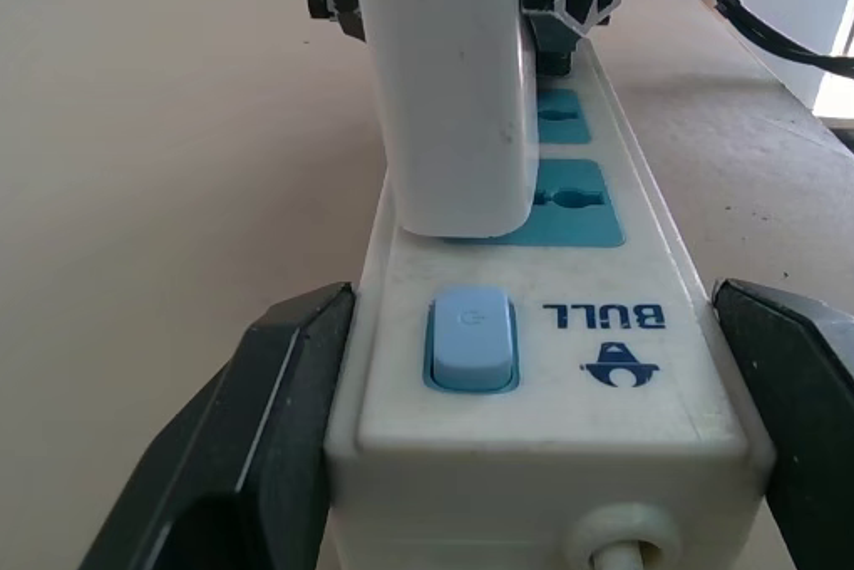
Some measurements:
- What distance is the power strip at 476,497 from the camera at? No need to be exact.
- Somewhere near 9 cm.
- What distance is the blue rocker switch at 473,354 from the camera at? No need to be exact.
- Somewhere near 9 cm.
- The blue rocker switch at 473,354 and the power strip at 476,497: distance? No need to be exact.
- It's about 2 cm.
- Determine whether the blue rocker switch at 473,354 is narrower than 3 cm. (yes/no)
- Yes
